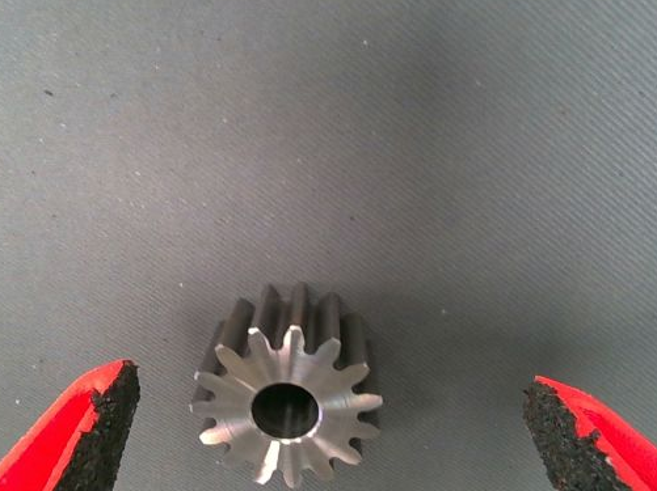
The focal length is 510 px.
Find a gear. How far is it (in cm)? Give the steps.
Location: (283, 368)
Edges: (192, 410), (366, 364)
Size in pixels = sqrt((366 - 192)**2 + (410 - 364)**2) = 180 px
Physical size ~ 3.8 cm
Distance from the camera = focal length * physical size / size in pixels = 510 * 3.8 / 180 = 10.8 cm
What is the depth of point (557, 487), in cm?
8.6
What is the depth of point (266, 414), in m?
0.113
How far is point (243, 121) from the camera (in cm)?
11.0
